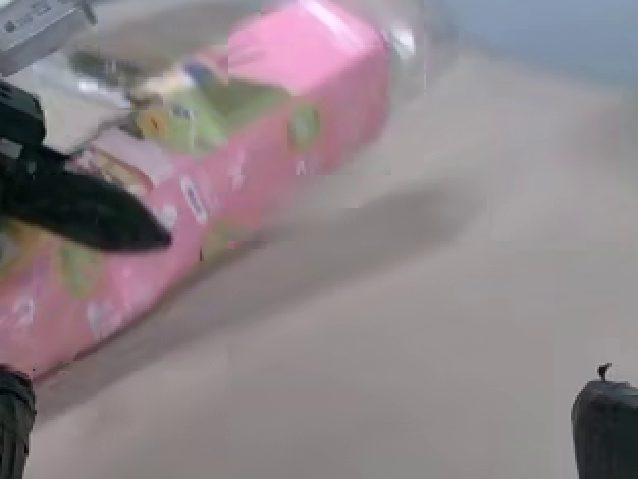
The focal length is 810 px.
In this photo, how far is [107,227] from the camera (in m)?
0.319

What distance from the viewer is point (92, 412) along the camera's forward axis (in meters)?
0.325

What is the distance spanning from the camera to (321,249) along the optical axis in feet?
1.470

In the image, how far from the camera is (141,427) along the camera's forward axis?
1.051 feet

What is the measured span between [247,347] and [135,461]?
87mm

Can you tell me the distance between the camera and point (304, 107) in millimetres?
389

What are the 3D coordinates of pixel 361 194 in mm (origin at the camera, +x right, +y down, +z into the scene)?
(26, -26, 503)

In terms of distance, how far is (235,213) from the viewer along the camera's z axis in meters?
0.383

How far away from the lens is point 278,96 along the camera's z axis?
38.2cm

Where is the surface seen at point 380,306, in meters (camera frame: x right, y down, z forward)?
(0.031, 0.034, 0.409)

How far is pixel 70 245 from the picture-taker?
318 mm

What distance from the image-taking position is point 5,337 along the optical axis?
0.306 m

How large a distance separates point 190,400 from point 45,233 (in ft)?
0.304

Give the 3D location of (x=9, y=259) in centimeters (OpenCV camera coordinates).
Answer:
(-11.8, 0.7, 30.0)

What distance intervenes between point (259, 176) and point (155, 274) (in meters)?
0.069
